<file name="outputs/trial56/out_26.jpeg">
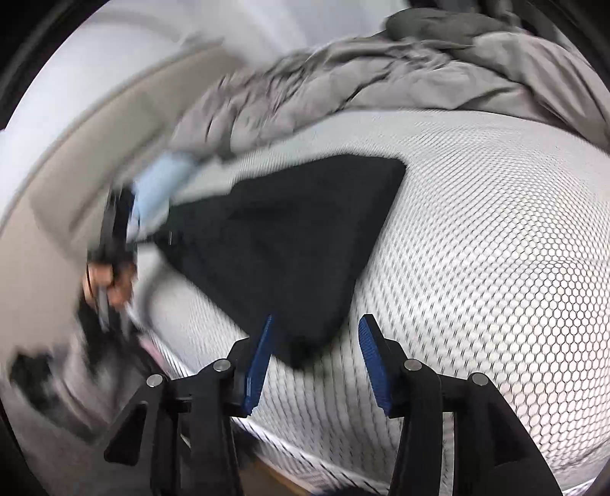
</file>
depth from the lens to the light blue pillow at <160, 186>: 834 mm
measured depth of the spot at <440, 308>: 171 mm
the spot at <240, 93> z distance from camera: 806 mm
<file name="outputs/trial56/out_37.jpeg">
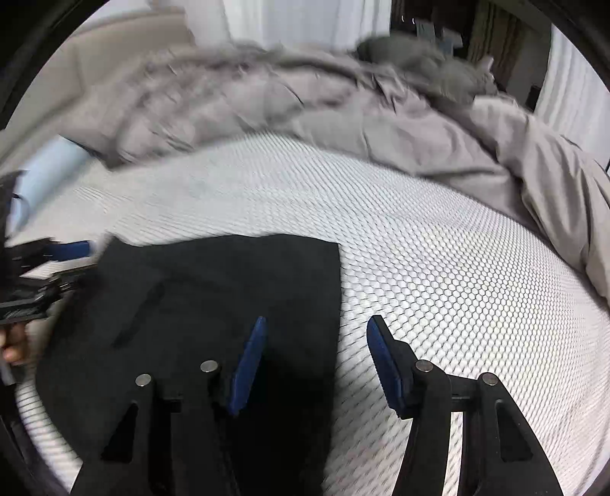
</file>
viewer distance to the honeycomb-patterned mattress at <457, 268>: 247 mm
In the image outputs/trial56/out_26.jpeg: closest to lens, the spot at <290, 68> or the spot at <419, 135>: The spot at <419, 135>
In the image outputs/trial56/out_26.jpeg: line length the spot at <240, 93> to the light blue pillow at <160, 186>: 535 mm
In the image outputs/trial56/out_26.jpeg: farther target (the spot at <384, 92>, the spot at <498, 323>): The spot at <384, 92>
